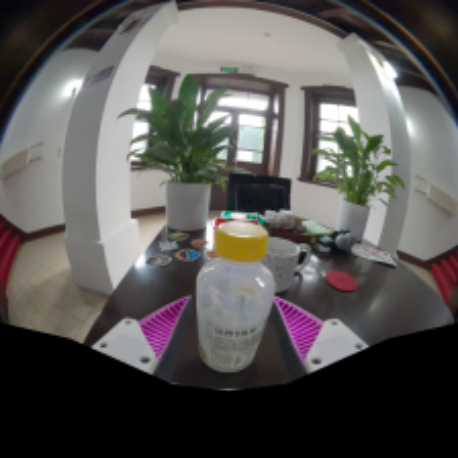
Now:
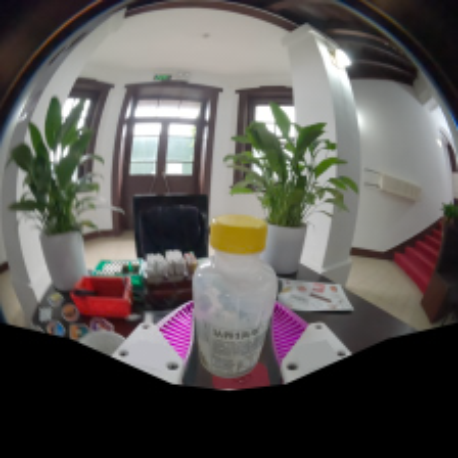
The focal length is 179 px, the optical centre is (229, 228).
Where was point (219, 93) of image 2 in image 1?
[286, 88]
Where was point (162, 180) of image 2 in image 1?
[233, 166]
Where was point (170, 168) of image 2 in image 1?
[241, 155]
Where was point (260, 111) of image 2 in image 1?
[325, 108]
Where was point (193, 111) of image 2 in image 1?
[261, 103]
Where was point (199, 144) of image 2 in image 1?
[268, 135]
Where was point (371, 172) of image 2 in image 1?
[420, 180]
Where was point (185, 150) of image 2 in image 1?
[255, 139]
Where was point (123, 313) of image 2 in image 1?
hidden
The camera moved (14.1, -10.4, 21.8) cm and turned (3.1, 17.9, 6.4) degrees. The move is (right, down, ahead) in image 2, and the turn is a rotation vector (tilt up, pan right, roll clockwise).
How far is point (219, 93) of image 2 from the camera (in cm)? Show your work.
Match in image 1: (286, 88)
Lens distortion: too large to triangulate
Depth ~ 273.2 cm
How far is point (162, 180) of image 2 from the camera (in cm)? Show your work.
Match in image 1: (233, 166)
Lens distortion: too large to triangulate
Depth ~ 324.3 cm
